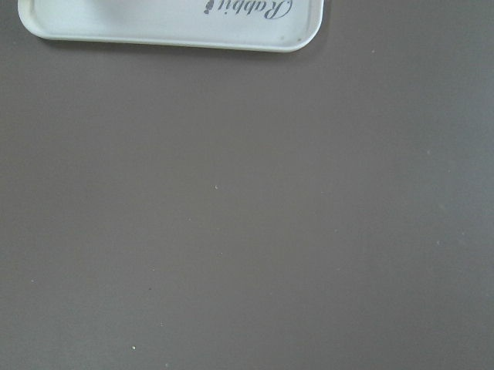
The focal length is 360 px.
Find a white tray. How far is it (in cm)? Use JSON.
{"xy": [170, 22], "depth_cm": 36.3}
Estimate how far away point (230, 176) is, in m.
0.360
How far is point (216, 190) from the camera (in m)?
0.360
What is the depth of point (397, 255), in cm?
34.8
